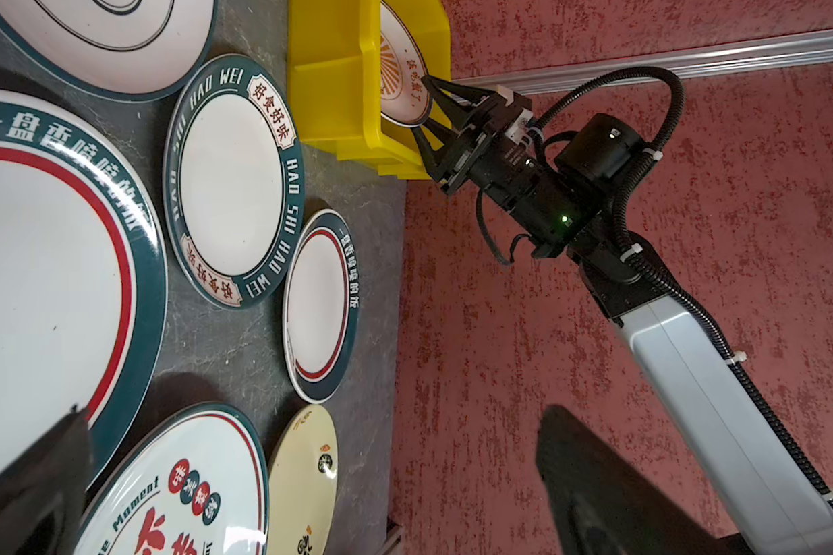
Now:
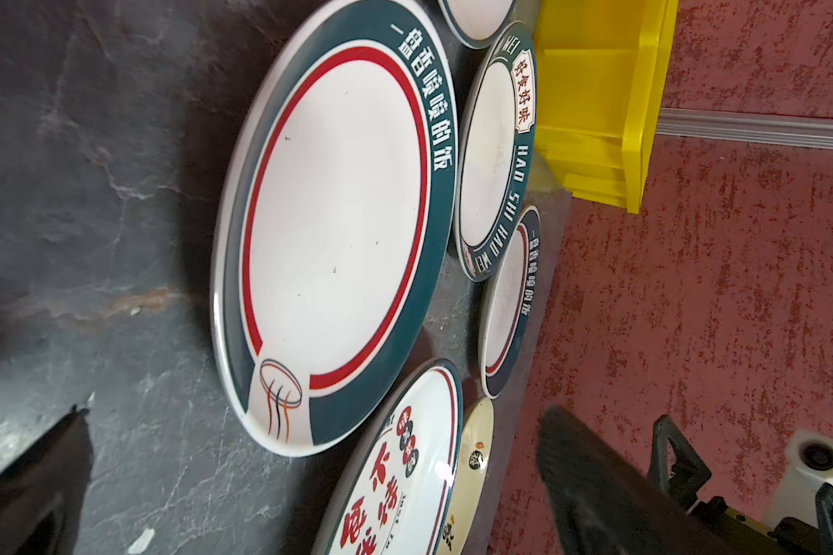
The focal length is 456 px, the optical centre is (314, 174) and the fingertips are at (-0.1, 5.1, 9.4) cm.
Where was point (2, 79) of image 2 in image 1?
out of view
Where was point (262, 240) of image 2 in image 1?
out of view
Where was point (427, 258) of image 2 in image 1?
[144, 318]
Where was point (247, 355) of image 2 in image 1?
out of view
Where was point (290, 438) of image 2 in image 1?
out of view
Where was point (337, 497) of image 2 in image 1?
out of view
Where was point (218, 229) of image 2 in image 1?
out of view
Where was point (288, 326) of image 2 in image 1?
out of view
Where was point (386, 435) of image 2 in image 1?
[149, 501]
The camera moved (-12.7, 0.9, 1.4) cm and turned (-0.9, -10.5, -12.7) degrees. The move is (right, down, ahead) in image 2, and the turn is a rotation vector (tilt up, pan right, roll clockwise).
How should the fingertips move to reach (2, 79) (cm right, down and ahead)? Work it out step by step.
In image 1: out of view, so can't triangulate
Depth by eye ~ 9.7 cm
Right of the camera = (x - centre x) * depth / focal length = (2 - 314) * 9.7 / 456 = -6.6 cm
Down from the camera = (y - centre y) * depth / focal length = (79 - 174) * 9.7 / 456 = -2.0 cm
From the fingertips = (right, down, depth) - fingertips = (-6.6, -2.0, 9.7) - (-0.1, 5.1, 9.4) = (-6.5, -7.1, 0.3) cm
Is that point where the fingertips would close? no
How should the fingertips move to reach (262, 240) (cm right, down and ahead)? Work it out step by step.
In image 1: out of view, so can't triangulate
Depth by eye ~ 15.8 cm
Right of the camera ~ -1.8 cm
Down from the camera ~ 2.1 cm
From the fingertips = (right, down, depth) - fingertips = (-1.8, 2.1, 15.8) - (-0.1, 5.1, 9.4) = (-1.7, -3.0, 6.4) cm
Is that point where the fingertips would close? no
